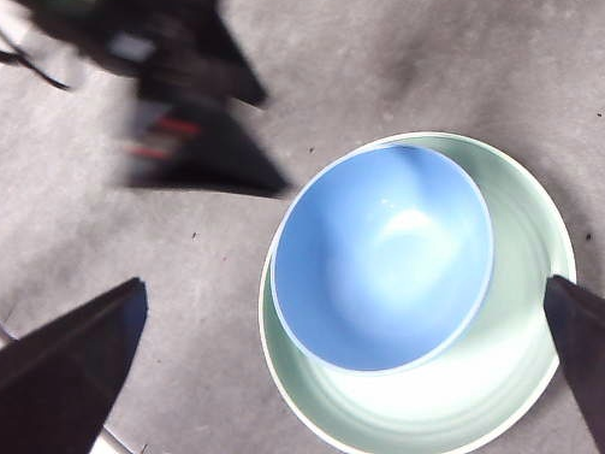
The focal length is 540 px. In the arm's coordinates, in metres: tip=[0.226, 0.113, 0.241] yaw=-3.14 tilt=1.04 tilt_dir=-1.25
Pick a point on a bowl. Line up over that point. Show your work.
Bowl: pixel (378, 254)
Spot straight below the gripper: (539, 430)
Offset right in the image ≈ -0.082 m
Offset up in the image ≈ 0.108 m
Image right, in the arm's axes = (cos(yaw), sin(yaw)) = (cos(-3.14), sin(-3.14)) = (-1.000, -0.002)
Image up, in the arm's axes = (-sin(yaw), cos(yaw)) = (0.002, -1.000)
Move = offset right × image right + offset up × image up = -0.082 × (-1.000, -0.002) + 0.108 × (0.002, -1.000) = (0.082, -0.108) m
New position = tip + move = (0.226, 0.113) + (0.082, -0.108) = (0.308, 0.005) m
Distance to move = √(0.082² + (-0.108)²) = 0.136 m
Lined up before moving (within 0.02 m)? 0.136 ≥ 0.02, so no
